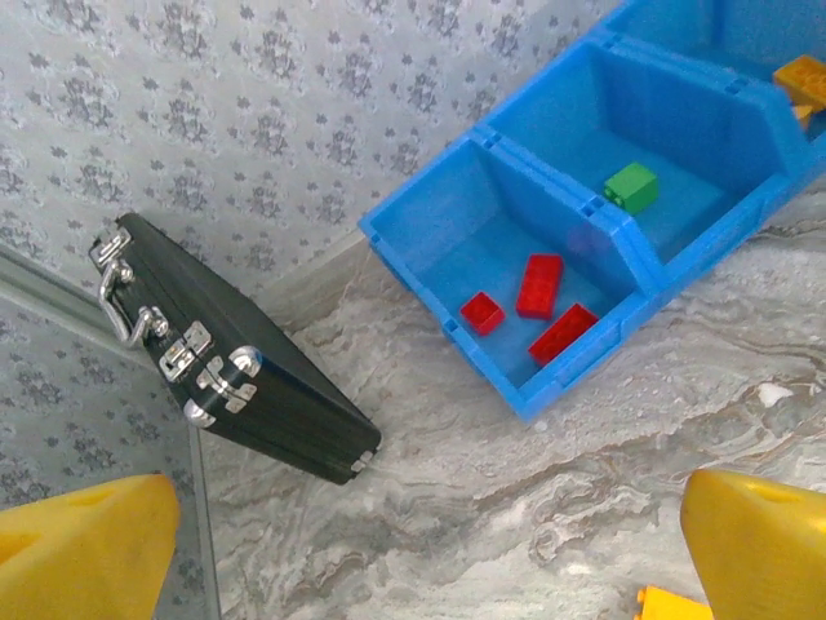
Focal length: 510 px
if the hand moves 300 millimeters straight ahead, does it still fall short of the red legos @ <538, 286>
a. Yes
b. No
a. Yes
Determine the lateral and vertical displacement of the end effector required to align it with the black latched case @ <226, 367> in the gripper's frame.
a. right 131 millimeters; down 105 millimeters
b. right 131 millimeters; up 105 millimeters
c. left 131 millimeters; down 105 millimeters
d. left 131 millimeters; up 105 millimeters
c. left 131 millimeters; down 105 millimeters
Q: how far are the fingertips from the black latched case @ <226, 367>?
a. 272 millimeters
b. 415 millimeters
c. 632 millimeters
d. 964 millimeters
a. 272 millimeters
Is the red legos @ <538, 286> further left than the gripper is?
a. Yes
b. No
b. No
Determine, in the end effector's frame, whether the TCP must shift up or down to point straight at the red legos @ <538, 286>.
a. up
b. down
b. down
